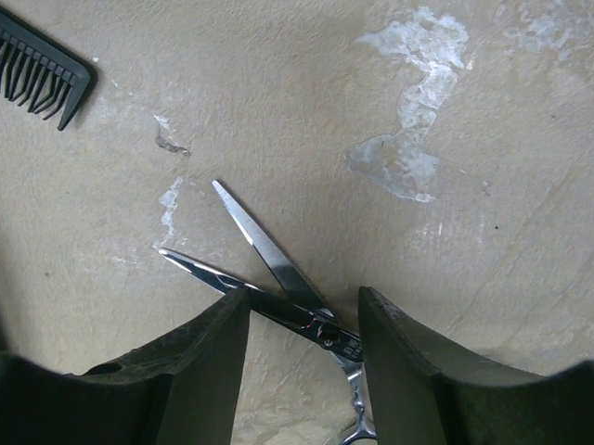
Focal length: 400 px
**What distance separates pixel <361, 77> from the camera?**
129 mm or so.

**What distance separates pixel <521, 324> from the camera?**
152 mm or so.

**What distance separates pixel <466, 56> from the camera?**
124 mm or so.

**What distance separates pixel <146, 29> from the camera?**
130 mm or so.

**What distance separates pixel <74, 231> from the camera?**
155 mm or so.

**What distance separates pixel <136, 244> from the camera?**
154 mm or so.

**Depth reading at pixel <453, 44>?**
Approximately 123 mm.

